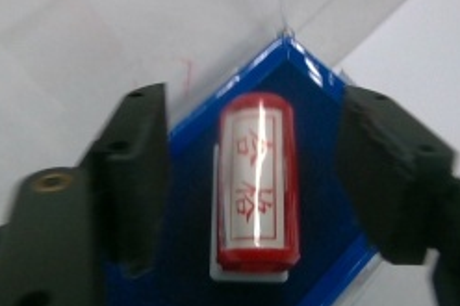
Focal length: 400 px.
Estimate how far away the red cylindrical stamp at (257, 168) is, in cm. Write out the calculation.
True span ~ 4.8 cm
Edge pixels: (257, 93), (257, 271)
Span in the image = 271 - 93 = 178 px
Depth = focal length * true span / span in the image = 400 * 4.8 / 178 = 10.8 cm
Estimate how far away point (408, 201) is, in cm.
7.8
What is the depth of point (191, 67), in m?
0.178
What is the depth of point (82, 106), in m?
0.171
